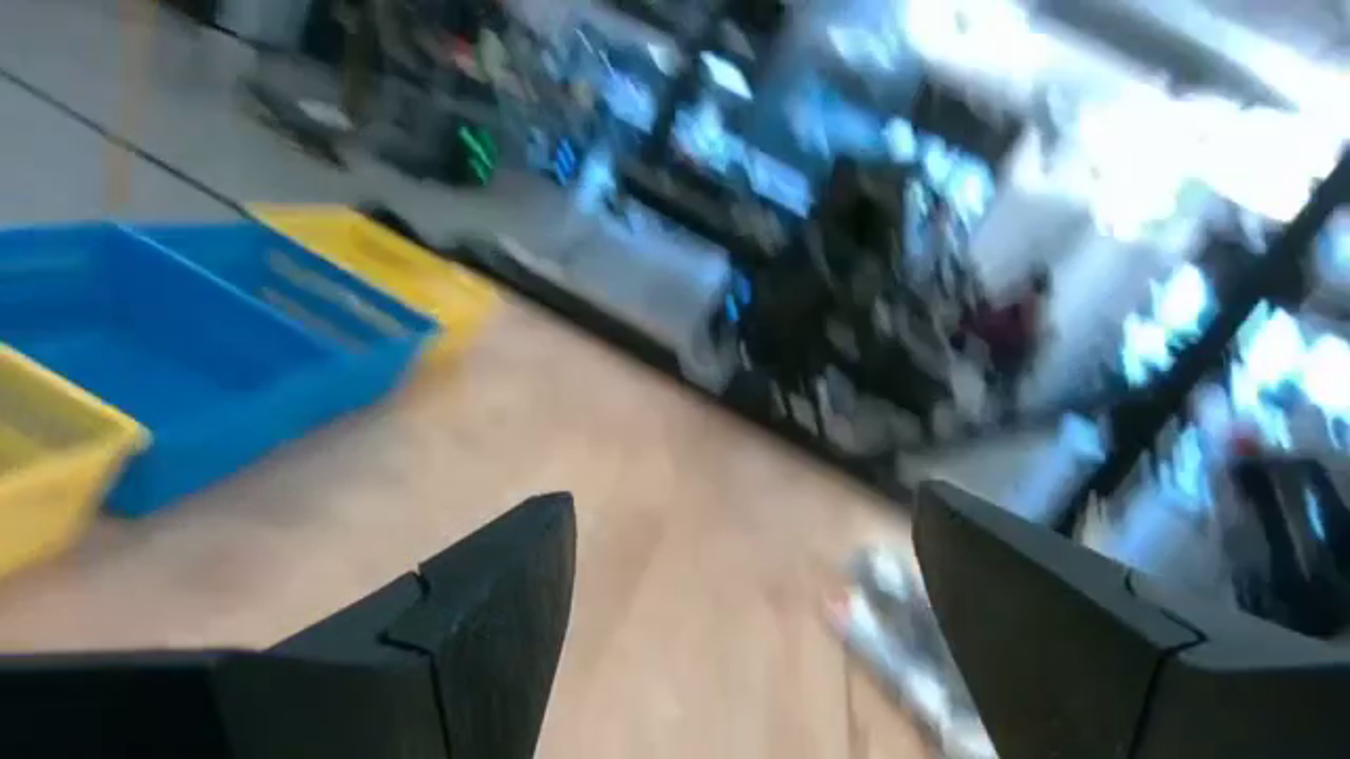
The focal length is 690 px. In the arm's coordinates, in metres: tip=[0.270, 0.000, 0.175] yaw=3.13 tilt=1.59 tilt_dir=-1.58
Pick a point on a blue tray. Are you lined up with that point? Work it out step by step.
Blue tray: at (203, 361)
Where the gripper would land if lowered straight down: below the picture
Offset right in the picture: about -0.214 m
Offset up in the picture: about 0.248 m
Picture right, in the arm's axes = (cos(yaw), sin(yaw)) = (cos(3.13), sin(3.13)) = (-1.000, 0.012)
Picture up, in the arm's axes = (-sin(yaw), cos(yaw)) = (-0.012, -1.000)
Move = offset right * picture right + offset up * picture up = -0.214 * (-1.000, 0.012) + 0.248 * (-0.012, -1.000) = (0.211, -0.251) m
New position = tip + move = (0.270, 0.000) + (0.211, -0.251) = (0.481, -0.251) m
Length of the move = sqrt(0.211^2 + (-0.251)^2) = 0.328 m
Lined up (within 0.02 m)? 0.328 >= 0.02, so no
